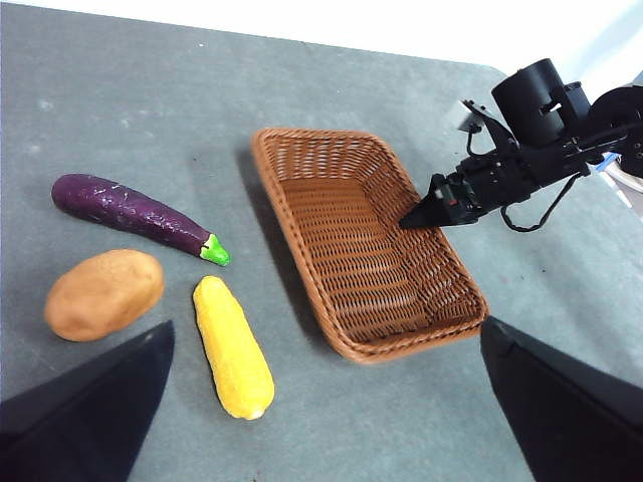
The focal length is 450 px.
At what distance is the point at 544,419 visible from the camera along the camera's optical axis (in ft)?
0.333

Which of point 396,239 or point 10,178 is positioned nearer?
point 10,178

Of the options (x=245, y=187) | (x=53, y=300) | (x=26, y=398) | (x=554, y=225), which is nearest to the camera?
(x=26, y=398)

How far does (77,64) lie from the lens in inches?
22.51

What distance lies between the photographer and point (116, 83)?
57.5cm

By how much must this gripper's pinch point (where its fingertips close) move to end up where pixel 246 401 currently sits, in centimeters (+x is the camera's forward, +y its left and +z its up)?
(22.1, 6.4, -9.6)

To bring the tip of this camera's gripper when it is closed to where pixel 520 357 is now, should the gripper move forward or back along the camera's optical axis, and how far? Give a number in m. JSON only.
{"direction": "back", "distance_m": 0.023}

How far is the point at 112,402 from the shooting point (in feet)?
0.322

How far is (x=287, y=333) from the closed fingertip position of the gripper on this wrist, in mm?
323

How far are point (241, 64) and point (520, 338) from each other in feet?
2.266

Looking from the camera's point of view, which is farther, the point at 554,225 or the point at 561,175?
the point at 554,225

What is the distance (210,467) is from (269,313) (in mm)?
148

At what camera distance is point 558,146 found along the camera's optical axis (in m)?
0.418

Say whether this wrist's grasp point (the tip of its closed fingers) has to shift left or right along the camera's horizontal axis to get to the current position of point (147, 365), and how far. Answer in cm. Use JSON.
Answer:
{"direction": "left", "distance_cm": 4.4}

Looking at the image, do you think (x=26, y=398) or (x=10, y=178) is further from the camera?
(x=10, y=178)

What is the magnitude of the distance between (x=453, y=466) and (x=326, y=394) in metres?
0.135

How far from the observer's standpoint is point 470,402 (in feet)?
1.561

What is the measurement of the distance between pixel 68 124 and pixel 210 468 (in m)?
0.395

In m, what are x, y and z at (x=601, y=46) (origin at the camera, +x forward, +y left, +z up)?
(1.204, -0.716, 0.516)

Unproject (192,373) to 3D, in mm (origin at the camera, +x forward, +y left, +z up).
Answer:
(388, 116, -111)

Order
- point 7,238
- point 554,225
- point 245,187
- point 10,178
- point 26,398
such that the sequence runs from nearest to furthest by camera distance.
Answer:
1. point 26,398
2. point 7,238
3. point 10,178
4. point 245,187
5. point 554,225

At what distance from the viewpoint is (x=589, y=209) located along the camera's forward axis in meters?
0.833

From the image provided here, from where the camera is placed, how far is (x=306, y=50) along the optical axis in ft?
2.666

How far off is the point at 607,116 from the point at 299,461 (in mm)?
389

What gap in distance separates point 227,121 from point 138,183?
0.560ft

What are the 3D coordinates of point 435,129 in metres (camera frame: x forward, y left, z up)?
(0.811, -0.188, 0.201)

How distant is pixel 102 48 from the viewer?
60.8 centimetres
